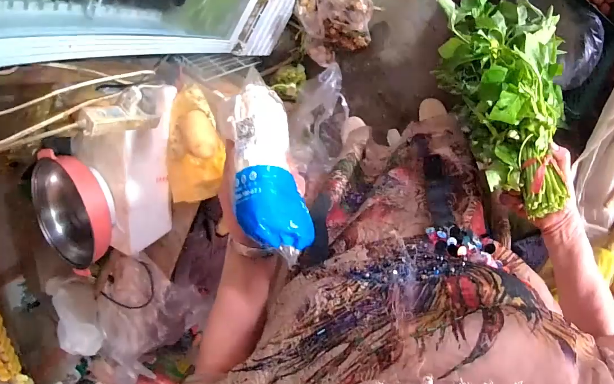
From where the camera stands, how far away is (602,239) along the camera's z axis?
41.2 centimetres

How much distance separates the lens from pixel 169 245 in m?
0.94

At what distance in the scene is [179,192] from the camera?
2.682 ft

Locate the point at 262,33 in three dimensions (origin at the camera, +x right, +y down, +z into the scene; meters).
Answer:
(-0.134, -0.447, 0.912)

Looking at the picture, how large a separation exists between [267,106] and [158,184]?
545mm

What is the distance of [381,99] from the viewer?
3.679 feet

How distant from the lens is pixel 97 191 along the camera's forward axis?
61.7 cm

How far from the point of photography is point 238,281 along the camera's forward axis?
0.39 m

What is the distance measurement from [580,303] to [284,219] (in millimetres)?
373

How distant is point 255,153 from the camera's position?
313 millimetres

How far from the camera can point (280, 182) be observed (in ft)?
1.03

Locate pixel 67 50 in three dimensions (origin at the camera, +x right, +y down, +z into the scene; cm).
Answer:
(-42.7, -22.0, 45.8)

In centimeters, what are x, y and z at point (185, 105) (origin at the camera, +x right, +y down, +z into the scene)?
(-27.6, -18.4, 72.4)

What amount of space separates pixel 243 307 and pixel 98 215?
1.397ft

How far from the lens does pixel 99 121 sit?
0.49m

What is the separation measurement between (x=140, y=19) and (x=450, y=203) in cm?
67.9
